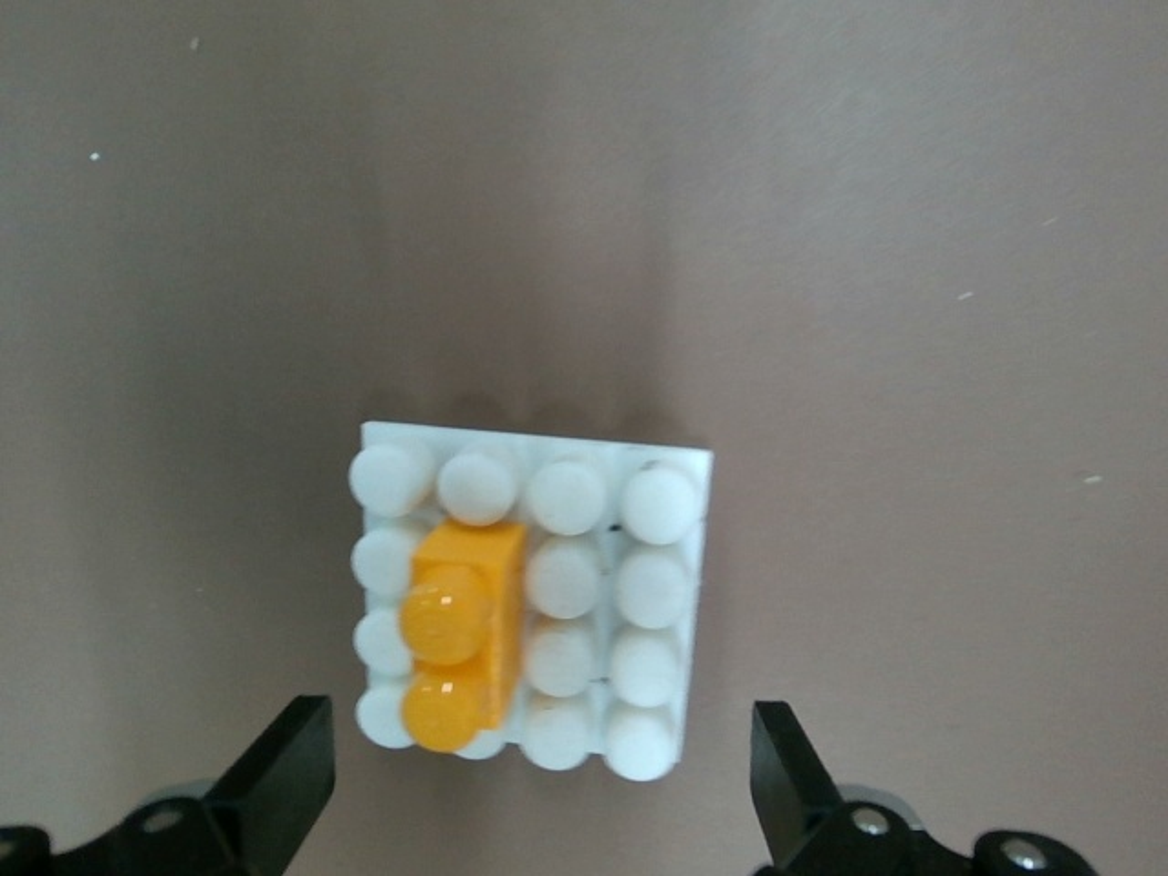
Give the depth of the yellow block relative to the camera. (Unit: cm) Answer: 21.1 cm
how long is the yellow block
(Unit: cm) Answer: 7.3 cm
